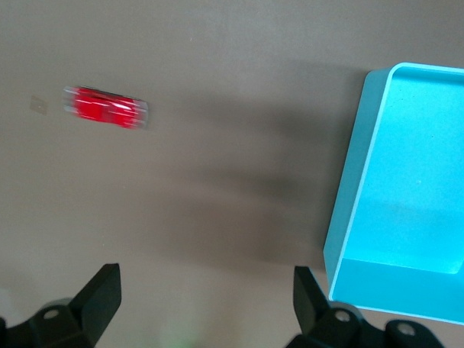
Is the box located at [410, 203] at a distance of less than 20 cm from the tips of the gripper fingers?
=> No
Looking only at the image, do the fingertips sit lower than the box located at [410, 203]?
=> Yes
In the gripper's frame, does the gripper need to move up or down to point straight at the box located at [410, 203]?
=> Down
